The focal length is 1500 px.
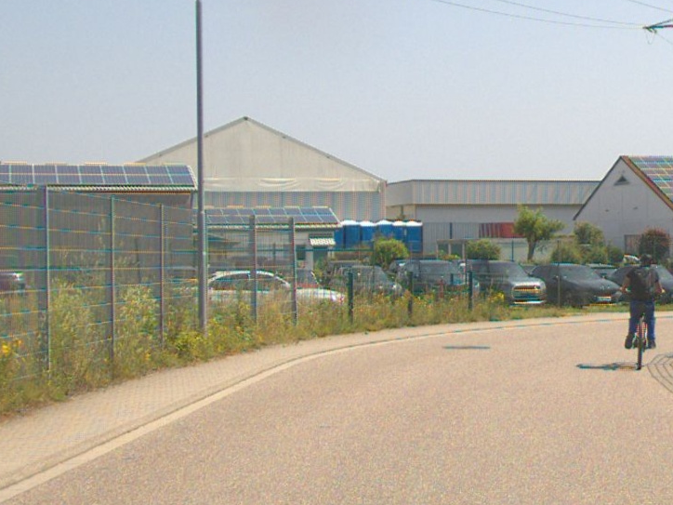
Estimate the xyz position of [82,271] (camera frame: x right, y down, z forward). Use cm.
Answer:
(-279, 20, 1733)

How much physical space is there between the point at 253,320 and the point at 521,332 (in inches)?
269

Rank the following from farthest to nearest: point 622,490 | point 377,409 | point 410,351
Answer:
point 410,351 → point 377,409 → point 622,490

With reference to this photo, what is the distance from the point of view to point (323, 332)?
2801cm

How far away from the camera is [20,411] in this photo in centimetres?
1430

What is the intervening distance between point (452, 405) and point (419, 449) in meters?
3.60

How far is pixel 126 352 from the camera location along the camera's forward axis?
18.4 m

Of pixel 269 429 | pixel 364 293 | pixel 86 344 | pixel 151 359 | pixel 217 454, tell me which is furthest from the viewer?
pixel 364 293

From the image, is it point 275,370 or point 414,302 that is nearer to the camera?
point 275,370

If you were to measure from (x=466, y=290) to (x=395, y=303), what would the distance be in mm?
4283

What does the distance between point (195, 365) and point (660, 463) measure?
10505mm

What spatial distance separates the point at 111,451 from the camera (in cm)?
1190

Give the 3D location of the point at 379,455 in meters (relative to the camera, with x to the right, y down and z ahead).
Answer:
(0.33, 1.48, 11.58)

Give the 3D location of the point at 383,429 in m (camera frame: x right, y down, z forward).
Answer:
(0.41, 1.48, 13.27)

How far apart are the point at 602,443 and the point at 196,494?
3937 millimetres

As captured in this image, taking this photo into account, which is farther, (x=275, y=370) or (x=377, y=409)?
(x=275, y=370)

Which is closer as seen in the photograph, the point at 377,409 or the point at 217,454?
the point at 217,454

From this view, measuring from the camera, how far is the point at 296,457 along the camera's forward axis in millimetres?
11388

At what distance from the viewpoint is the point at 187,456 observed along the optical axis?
38.0ft

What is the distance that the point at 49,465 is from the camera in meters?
11.0

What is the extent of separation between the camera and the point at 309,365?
69.6 ft

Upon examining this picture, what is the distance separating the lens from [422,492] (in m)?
9.75

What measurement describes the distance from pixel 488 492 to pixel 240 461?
2.26 meters
